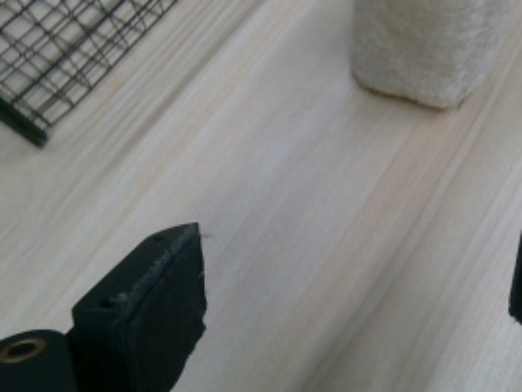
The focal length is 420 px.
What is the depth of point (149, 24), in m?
0.215
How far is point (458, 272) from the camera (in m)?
0.170
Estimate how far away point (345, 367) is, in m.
0.160
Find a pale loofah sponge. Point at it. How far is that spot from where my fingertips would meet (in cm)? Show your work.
Where the fingertips would meet: at (357, 250), depth ≈ 11.4 cm
Pale loofah sponge: at (429, 32), depth ≈ 14.6 cm
Forward = object depth − fingertip depth = 14.6 − 11.4 = 3.2 cm
Right of the fingertips ≈ 2.8 cm
Down from the fingertips ≈ -7.4 cm
Straight-line distance = √(forward² + right² + down²) = √(3.2² + 2.8² + (-7.4)²) = 8.5 cm
